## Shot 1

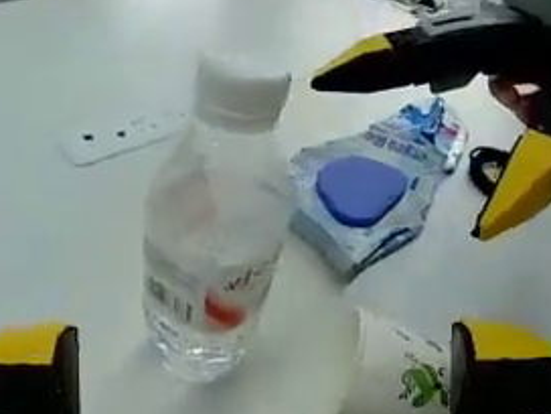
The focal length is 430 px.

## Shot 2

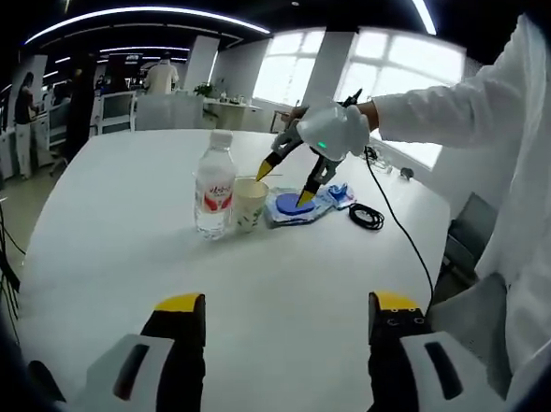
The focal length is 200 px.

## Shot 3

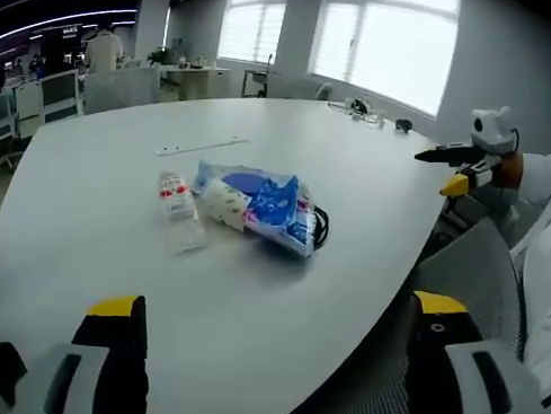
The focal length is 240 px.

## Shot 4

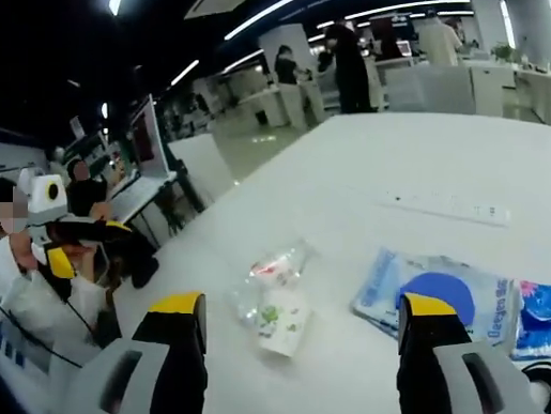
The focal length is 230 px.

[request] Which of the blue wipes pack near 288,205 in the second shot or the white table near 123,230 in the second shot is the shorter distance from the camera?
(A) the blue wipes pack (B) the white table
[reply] B
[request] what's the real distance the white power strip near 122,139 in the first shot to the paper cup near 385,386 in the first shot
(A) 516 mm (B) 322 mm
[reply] B
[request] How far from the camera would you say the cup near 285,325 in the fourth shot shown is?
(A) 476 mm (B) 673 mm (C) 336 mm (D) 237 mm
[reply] D
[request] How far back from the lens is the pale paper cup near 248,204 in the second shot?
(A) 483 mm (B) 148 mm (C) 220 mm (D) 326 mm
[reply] D
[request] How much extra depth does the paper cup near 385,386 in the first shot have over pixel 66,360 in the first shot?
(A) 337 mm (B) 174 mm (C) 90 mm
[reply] C
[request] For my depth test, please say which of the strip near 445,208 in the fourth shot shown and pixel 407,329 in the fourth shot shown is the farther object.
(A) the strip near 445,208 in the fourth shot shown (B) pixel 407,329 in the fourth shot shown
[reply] A
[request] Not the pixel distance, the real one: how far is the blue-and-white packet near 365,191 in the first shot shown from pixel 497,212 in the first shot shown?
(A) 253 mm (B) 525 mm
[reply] A
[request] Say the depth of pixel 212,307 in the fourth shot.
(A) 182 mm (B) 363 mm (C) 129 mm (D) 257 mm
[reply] B
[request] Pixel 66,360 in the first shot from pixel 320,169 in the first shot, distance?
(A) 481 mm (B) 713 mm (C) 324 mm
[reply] C
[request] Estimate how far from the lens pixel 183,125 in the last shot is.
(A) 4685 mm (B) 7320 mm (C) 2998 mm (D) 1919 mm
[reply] A
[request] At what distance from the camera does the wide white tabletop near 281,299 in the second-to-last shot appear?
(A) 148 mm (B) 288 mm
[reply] B
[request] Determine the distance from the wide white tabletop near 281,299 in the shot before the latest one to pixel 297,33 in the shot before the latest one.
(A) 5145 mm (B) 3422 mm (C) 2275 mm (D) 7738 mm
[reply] B
